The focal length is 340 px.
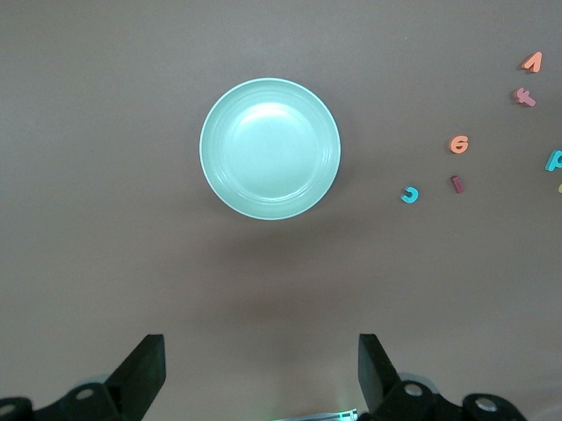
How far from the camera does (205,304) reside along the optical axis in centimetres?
57.4

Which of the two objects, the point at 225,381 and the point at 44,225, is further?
the point at 225,381

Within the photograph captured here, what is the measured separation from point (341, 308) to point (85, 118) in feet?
1.620

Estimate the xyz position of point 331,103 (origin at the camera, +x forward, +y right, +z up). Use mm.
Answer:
(484, 68, 158)

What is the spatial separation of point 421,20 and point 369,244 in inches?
12.84

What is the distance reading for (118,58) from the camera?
1.522 feet

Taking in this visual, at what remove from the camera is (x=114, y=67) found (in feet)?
1.532

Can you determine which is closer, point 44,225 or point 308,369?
point 44,225

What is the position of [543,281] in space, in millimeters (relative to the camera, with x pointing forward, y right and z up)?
(568, 437, -114)

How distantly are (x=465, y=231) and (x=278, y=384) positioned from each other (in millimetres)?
422

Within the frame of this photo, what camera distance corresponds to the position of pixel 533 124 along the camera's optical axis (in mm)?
494

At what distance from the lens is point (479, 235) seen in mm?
543

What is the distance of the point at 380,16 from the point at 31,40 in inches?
18.59

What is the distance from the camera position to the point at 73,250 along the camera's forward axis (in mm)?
543

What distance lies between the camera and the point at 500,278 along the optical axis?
0.566m

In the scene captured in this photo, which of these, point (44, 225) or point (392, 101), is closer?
point (392, 101)

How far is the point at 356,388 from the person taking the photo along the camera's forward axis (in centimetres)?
62.8
